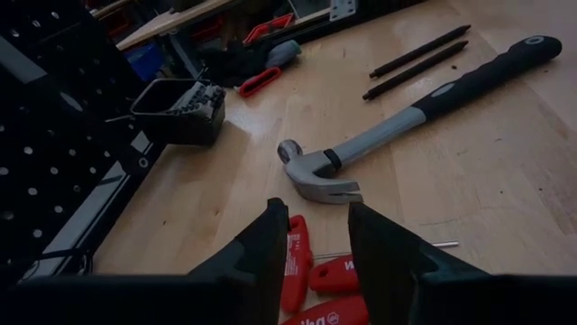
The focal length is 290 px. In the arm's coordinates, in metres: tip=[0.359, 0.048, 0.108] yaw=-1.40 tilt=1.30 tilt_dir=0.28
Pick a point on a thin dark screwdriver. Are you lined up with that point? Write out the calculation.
Thin dark screwdriver: at (457, 32)
Where the gripper would land, going straight down: below the picture
Gap right in the picture ≈ 0.194 m
Gap up in the picture ≈ 0.336 m
Picture right, in the arm's axes = (cos(yaw), sin(yaw)) = (cos(-1.40), sin(-1.40)) = (0.170, -0.985)
Picture up, in the arm's axes = (-sin(yaw), cos(yaw)) = (0.985, 0.170)
Move = gap right · picture right + gap up · picture up = 0.194 · (0.170, -0.985) + 0.336 · (0.985, 0.170) = (0.364, -0.134) m
Goal = tip + move = (0.359, 0.048) + (0.364, -0.134) = (0.723, -0.086) m
Distance to move = √(0.364² + (-0.134)²) = 0.388 m
Lined up (within 0.02 m)? 0.388 ≥ 0.02, so no
